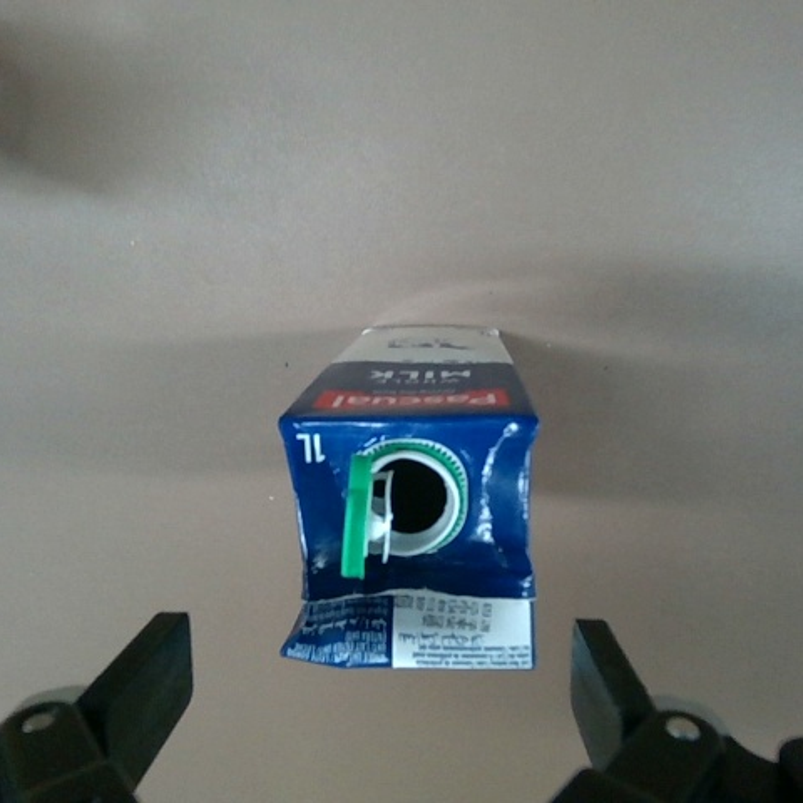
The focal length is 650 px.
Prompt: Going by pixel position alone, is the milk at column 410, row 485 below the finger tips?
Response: No.

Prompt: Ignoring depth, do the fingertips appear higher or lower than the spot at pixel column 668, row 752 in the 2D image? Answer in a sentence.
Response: In the 2D image, the fingertips appear higher than the spot at pixel column 668, row 752.

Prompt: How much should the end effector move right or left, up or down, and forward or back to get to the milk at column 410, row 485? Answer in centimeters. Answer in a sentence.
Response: Expressed in the hand's own frame, the displacement to the milk at column 410, row 485 is 0.7cm to the right, 4.0cm up and 1.7cm forward.

